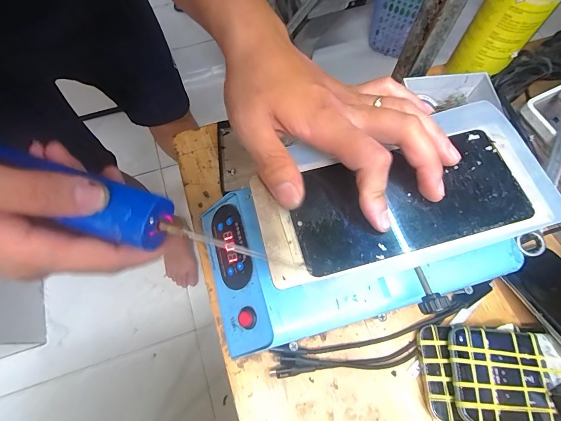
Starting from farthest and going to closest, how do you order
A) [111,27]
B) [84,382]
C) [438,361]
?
[84,382]
[111,27]
[438,361]

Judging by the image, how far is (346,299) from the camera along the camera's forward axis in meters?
0.236

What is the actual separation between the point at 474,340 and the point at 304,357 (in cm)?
15.2

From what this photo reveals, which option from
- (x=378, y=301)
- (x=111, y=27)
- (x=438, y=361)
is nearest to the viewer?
(x=378, y=301)

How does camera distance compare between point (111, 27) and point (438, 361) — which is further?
point (111, 27)

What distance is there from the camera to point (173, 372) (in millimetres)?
907

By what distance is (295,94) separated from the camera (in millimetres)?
205

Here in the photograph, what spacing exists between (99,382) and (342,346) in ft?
2.871

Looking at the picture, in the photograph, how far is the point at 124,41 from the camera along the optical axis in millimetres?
560

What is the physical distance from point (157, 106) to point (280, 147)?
56.2 cm

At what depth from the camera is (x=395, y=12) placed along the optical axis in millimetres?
1174

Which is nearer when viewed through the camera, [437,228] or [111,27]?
[437,228]

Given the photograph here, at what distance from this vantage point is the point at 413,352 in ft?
0.967

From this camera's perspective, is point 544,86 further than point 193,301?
No

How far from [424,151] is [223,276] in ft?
0.614

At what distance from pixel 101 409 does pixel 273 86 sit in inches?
39.81

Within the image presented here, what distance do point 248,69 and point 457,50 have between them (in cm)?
32.3

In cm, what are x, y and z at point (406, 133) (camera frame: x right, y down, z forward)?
(7.8, -4.8, 19.6)

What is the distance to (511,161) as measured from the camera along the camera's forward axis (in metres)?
0.222

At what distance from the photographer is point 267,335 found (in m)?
0.238

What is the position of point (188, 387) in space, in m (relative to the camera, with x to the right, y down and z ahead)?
(-0.262, 0.503, 0.891)

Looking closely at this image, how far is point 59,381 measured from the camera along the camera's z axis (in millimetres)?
867

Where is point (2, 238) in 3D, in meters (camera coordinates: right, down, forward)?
(-0.141, 0.014, 0.159)
